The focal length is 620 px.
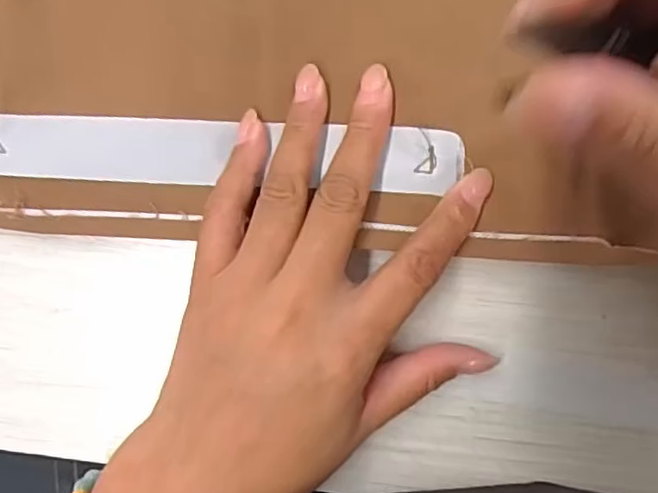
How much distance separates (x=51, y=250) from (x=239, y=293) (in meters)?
0.101

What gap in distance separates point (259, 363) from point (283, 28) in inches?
5.00

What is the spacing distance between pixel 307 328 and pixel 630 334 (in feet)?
0.448

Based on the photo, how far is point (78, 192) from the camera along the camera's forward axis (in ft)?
0.816

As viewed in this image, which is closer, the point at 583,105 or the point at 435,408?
the point at 583,105

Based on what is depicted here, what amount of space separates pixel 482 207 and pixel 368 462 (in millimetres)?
116

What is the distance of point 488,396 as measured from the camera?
25.6 centimetres

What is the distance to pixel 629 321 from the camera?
0.253 m

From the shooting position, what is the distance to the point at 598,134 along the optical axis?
0.142 metres

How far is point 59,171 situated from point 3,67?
0.047 meters

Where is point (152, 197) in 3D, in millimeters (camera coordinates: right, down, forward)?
(-71, -20, 248)

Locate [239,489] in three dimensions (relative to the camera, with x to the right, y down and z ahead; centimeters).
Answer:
(-3.1, 8.5, 21.5)

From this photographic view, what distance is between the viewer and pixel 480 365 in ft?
0.797

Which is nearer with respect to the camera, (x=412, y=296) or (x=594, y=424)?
(x=412, y=296)

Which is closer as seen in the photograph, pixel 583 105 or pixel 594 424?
pixel 583 105

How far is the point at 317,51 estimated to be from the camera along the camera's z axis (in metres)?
0.240

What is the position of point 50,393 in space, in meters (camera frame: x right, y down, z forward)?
(-0.124, 0.065, 0.273)

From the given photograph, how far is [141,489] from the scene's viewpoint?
0.729 feet

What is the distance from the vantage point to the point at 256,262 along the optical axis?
21.8 cm

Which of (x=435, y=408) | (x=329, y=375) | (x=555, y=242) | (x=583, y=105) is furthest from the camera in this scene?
(x=435, y=408)

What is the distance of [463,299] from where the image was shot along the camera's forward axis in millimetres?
256

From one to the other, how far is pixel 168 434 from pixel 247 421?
3.2 cm

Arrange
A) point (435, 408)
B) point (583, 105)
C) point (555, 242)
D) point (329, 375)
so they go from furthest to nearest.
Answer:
point (435, 408)
point (555, 242)
point (329, 375)
point (583, 105)
